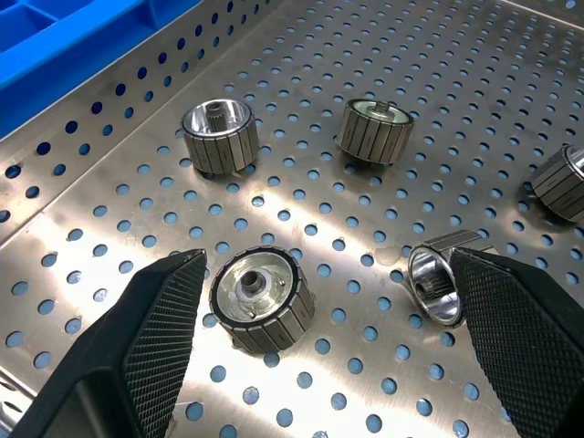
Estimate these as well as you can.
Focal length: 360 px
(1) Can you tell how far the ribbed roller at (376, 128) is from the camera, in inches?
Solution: The depth is 7.4 inches.
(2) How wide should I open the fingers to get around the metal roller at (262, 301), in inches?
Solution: Just about 1.4 inches.
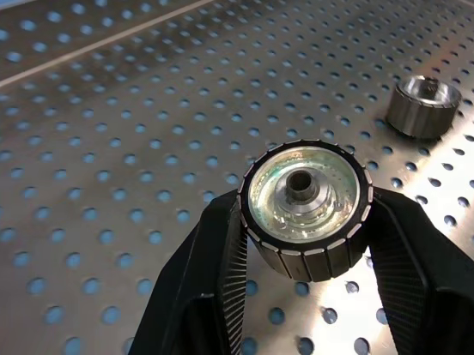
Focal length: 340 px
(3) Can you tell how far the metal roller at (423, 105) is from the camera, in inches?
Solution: The depth is 7.6 inches.
